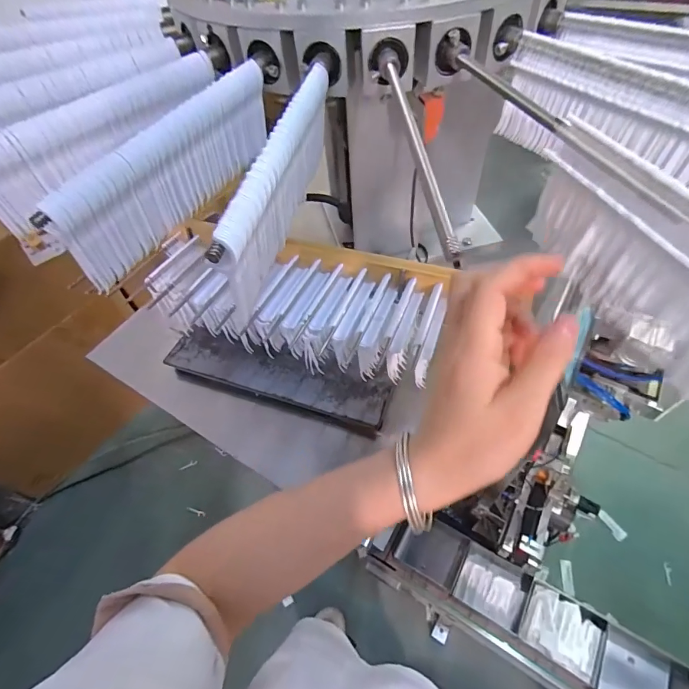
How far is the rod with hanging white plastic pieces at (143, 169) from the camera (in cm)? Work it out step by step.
Endpoints: (61, 240), (262, 71)
Physical size ≈ 19.6 cm
Apparent size = √((262 - 61)² + (240 - 71)²) = 263 px
Focal length ≈ 390 px
Distance from the camera = focal length × physical size / apparent size = 390 × 19.6 / 263 = 29.1 cm
